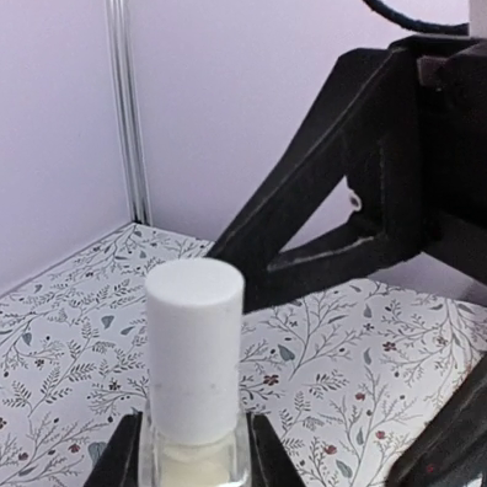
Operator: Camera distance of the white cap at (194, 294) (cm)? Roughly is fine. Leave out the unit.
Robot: 6
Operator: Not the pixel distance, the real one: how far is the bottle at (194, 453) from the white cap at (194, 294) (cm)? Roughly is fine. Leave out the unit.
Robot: 3
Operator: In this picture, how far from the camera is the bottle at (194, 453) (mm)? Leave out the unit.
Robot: 66
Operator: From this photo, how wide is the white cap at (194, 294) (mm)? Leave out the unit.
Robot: 14
